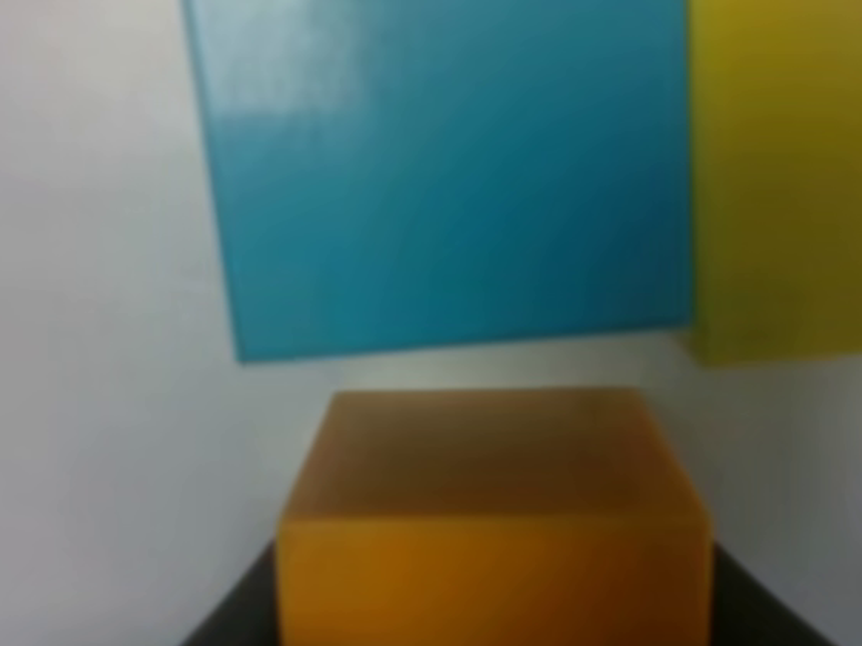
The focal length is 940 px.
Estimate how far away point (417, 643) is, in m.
0.099
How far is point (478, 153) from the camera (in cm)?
8.5
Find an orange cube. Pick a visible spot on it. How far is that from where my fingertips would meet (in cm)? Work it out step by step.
Where the fingertips would meet: pixel (465, 571), depth ≈ 12.0 cm
Orange cube: pixel (492, 548), depth ≈ 9.7 cm
Ahead = object depth - fingertip depth = 9.7 - 12.0 = -2.3 cm
Right of the fingertips ≈ 0.2 cm
Down from the fingertips ≈ -0.8 cm
Distance = √(ahead² + right² + down²) = √((-2.3)² + 0.2² + (-0.8)²) = 2.4 cm
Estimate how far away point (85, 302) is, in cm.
12.0
